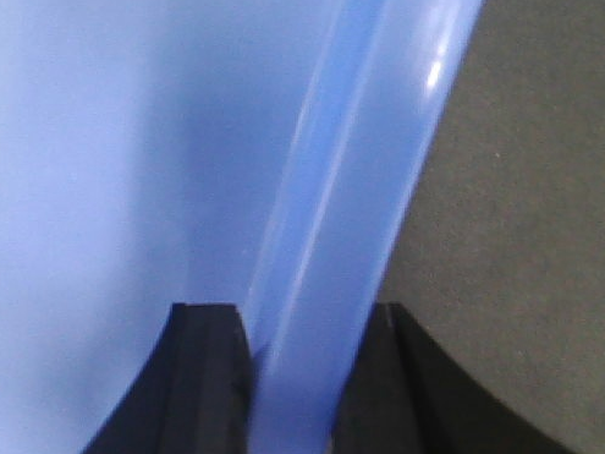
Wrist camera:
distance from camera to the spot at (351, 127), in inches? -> About 4.0 inches from the camera.
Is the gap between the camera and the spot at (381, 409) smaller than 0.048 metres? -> nope
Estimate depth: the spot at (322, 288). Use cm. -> Approximately 10.1 centimetres.
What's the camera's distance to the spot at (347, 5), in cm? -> I'd say 12.7 centimetres.
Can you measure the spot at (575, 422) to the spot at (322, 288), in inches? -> Around 9.6 inches.
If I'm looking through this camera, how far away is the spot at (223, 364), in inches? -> Estimated at 3.6 inches.
